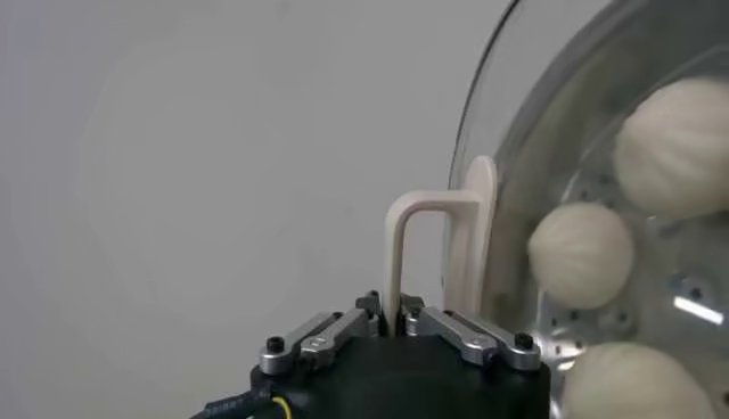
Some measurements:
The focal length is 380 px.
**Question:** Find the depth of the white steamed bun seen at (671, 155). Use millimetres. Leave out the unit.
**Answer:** 221

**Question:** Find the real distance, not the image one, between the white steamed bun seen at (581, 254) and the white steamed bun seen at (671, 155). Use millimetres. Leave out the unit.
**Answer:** 82

